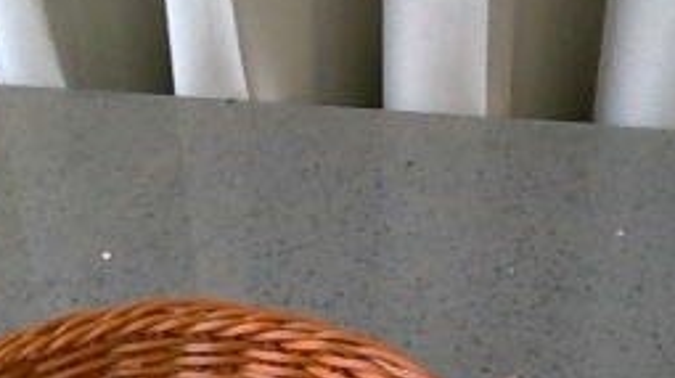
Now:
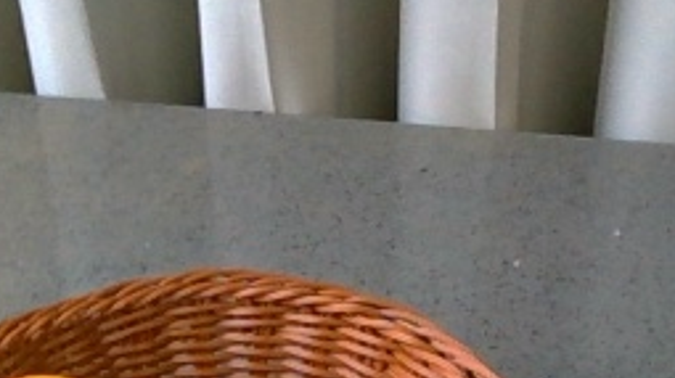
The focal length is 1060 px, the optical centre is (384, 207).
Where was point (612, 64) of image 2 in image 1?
[613, 45]
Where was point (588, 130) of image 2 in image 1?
[588, 115]
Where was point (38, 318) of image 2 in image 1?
out of view
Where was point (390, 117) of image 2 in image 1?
[373, 103]
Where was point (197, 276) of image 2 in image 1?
[148, 307]
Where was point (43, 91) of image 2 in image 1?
[0, 78]
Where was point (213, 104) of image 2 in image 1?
[182, 91]
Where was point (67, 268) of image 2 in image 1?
[17, 283]
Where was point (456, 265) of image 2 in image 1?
[444, 274]
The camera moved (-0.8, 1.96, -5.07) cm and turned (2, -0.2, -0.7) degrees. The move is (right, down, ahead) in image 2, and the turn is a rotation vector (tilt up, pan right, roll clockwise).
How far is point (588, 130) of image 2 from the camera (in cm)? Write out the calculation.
Same point in image 1: (588, 115)
Lens distortion: small
With the camera's turn undone = (588, 115) rotated by (-2, 0.2, 0.7) degrees = (592, 155)
Parallax in y = 155 - 130 = 25 px
Pixels from centre = 155 - 207 = -52 px
Depth = (focal length * move down - pixels from centre * move ahead) / parallax = (1060 * 1.96 - (-52) * (-5.07)) / 25 = (2077.6 - 263.64) / 25 = 1813.96 / 25 = 72.6 cm
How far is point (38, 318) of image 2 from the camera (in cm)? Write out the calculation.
Same point in image 1: out of view, so can't triangulate
Estimated depth: about 39.7 cm
